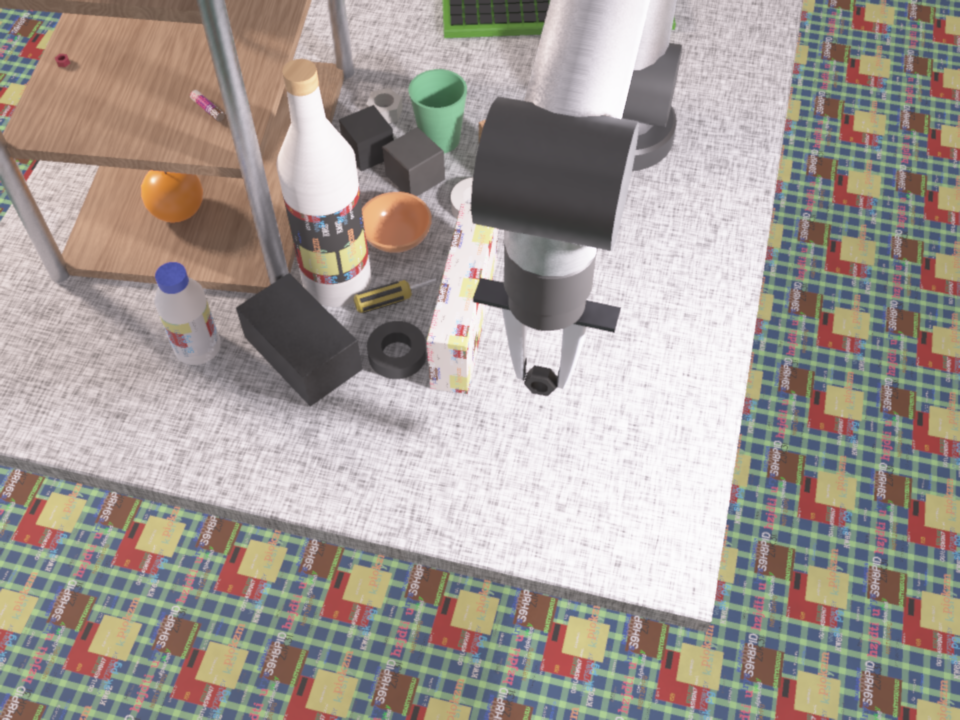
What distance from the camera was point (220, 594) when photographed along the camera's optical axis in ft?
6.597

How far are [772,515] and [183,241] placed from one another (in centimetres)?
126.2

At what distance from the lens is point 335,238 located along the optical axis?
114.7 cm

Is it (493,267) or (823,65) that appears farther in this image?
(823,65)

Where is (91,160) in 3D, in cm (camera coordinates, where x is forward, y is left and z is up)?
(110.1, 37.5, 19.3)

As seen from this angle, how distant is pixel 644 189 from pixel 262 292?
46.2 cm

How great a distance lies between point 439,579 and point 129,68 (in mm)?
1138

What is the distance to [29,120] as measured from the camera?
112.2cm

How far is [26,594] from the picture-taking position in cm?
201.3

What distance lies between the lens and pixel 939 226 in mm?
2472

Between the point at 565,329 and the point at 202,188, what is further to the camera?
the point at 202,188

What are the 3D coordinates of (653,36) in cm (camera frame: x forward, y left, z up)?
(123.1, -18.8, 35.0)

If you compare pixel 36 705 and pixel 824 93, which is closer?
pixel 36 705

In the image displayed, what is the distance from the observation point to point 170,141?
1.104m

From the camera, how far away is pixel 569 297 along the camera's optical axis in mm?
872

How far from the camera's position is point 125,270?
1252mm

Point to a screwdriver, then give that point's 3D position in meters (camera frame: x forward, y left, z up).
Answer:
(386, 295), at (1.223, 0.100, 0.069)

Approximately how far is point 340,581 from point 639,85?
1117 mm
